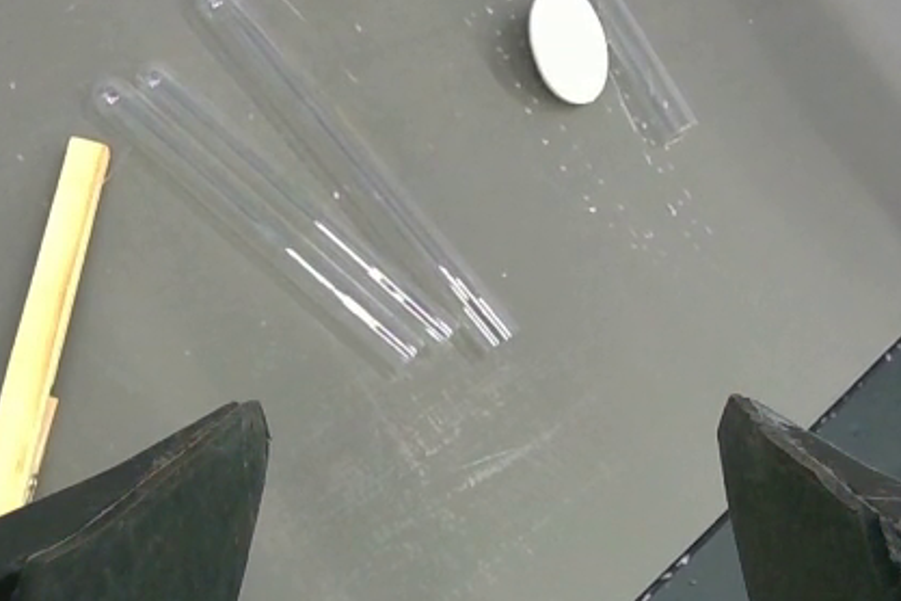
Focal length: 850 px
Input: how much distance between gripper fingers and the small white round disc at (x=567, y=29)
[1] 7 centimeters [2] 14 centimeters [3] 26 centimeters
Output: [3]
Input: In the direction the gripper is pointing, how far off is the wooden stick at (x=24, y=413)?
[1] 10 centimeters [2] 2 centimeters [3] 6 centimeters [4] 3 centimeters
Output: [3]
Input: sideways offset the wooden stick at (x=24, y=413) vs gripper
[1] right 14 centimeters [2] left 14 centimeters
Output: [2]
